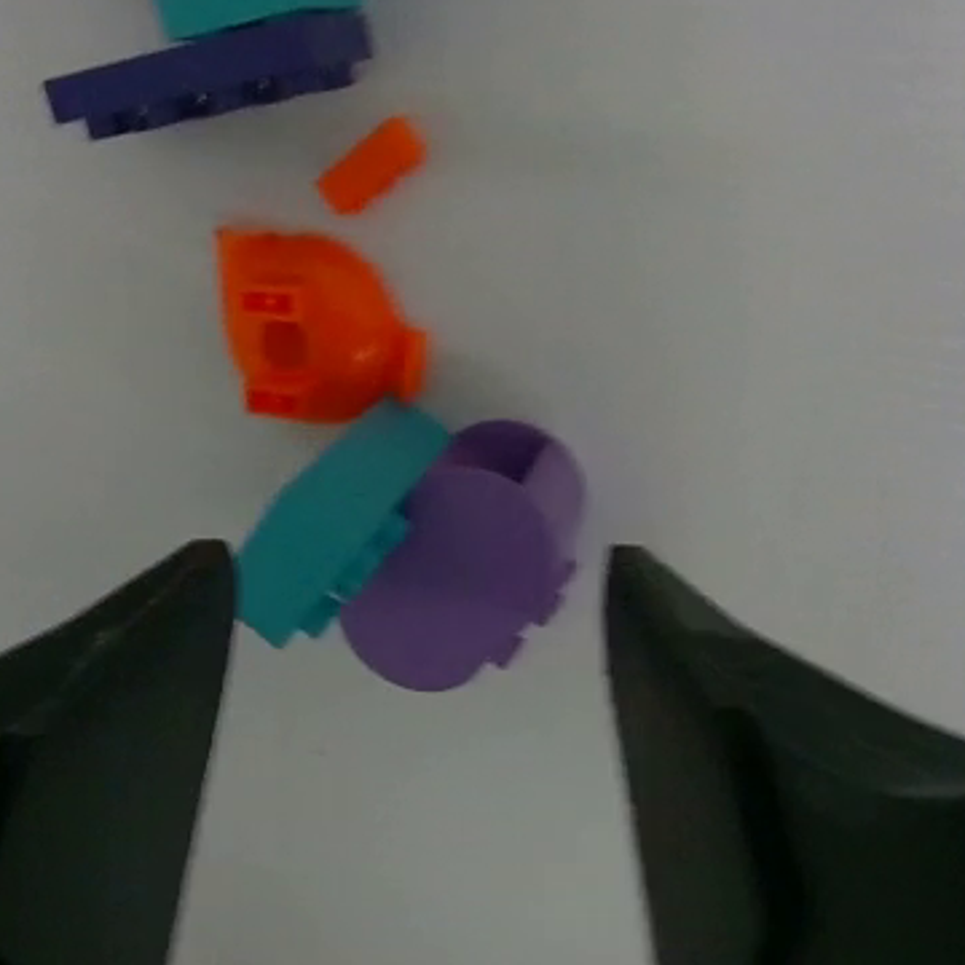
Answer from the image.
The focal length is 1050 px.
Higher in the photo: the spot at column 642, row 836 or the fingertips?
The fingertips.
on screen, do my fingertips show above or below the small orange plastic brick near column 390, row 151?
Below.
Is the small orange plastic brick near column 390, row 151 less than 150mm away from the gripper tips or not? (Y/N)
Y.
